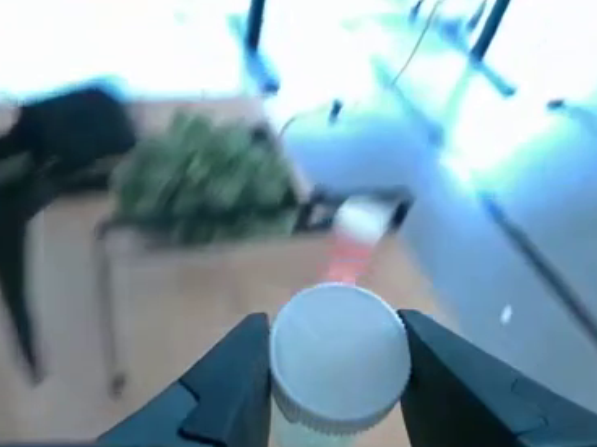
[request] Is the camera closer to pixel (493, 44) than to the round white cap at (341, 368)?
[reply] no
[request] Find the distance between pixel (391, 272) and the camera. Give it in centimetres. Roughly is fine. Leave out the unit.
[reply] 35
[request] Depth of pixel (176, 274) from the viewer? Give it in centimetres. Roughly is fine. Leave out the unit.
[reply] 31
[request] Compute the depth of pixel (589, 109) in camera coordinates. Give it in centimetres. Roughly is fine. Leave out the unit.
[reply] 301
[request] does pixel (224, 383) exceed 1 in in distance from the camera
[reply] yes
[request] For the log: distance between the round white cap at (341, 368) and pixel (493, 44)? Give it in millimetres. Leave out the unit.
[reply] 3662
